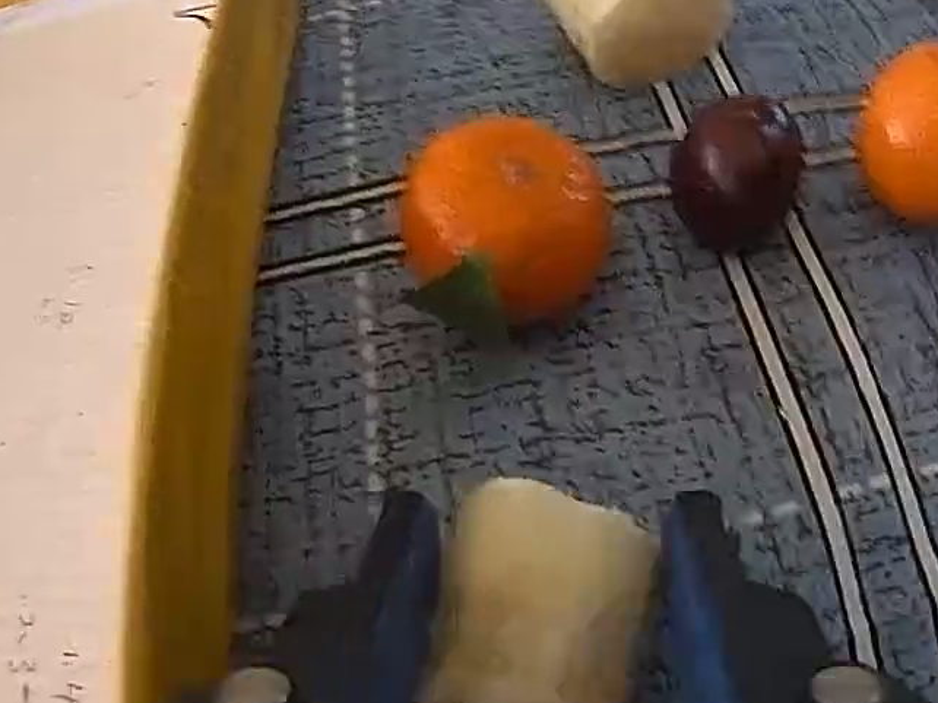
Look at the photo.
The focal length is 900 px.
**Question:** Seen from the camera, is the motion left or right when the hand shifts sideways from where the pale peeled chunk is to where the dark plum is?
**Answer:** right

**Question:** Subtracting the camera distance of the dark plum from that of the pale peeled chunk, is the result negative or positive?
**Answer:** negative

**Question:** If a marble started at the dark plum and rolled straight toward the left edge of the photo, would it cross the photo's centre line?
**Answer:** yes

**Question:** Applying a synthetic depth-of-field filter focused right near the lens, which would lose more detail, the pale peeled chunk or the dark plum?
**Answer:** the dark plum

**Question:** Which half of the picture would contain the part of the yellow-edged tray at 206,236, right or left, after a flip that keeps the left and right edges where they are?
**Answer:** left

